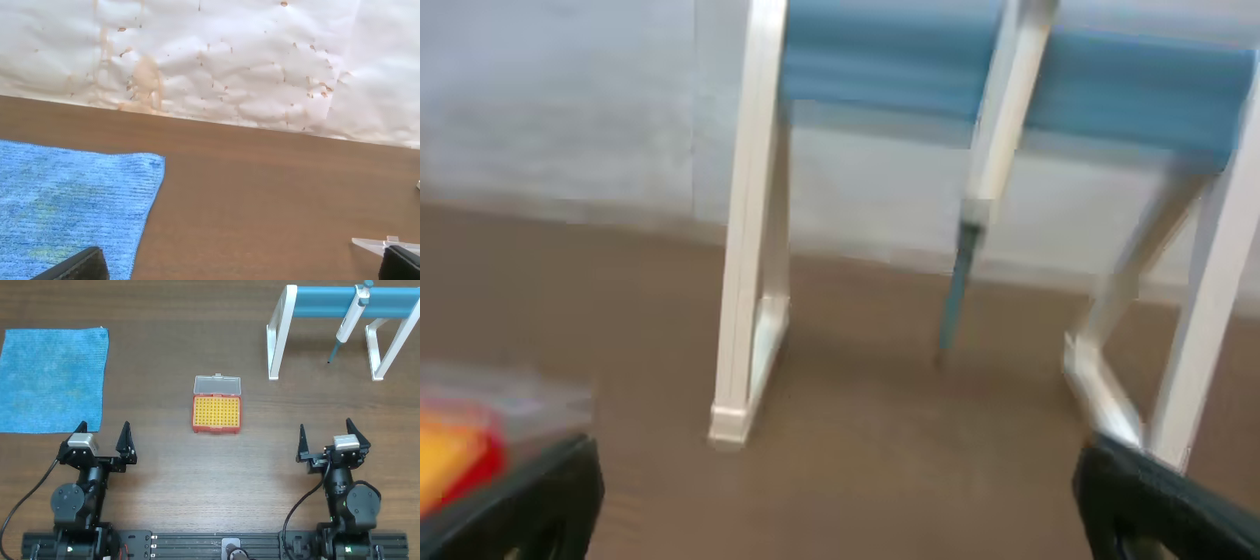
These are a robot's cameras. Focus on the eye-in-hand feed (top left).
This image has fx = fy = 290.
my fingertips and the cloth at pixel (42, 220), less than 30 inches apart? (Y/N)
Y
